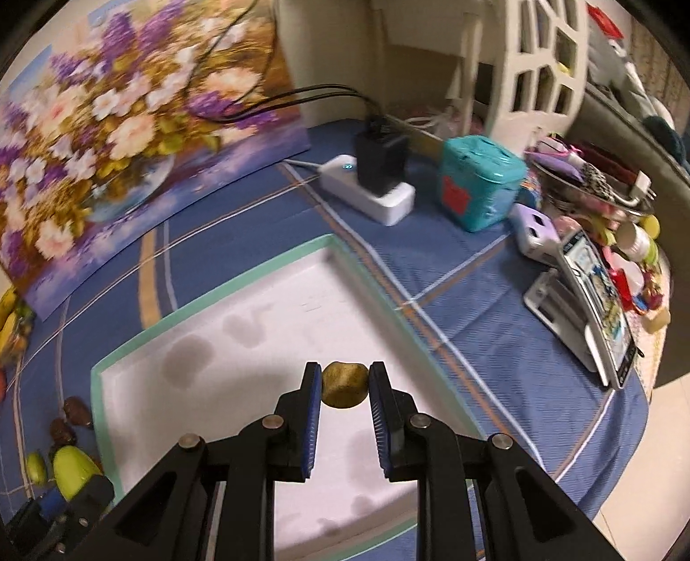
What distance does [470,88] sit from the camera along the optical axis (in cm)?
28.9

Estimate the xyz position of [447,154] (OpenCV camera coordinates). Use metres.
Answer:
(0.107, -0.134, 0.251)

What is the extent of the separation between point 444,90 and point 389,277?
60.7cm

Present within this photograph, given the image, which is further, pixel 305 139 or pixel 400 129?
pixel 400 129

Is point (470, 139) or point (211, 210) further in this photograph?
point (211, 210)

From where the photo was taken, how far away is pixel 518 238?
264 mm

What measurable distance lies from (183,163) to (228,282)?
0.753 feet

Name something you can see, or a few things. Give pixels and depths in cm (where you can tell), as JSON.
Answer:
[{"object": "teal box", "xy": [476, 186], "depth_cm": 23.6}, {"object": "green fruit", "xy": [74, 477]}, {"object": "small yellow-brown fruit", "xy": [344, 385], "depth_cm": 11.7}, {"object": "white power strip", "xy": [370, 195], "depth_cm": 28.5}]

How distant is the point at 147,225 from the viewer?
329mm

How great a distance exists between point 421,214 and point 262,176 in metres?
0.23

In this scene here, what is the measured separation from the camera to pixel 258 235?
298 millimetres

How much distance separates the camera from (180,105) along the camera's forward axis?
263 mm

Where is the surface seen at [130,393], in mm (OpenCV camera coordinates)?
(-218, 109, 195)

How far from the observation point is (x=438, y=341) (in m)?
0.21

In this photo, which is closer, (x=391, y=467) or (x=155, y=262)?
(x=391, y=467)

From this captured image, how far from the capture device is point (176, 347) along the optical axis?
0.729 ft

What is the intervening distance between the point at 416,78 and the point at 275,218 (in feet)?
1.55

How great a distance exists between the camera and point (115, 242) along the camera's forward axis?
0.31 metres
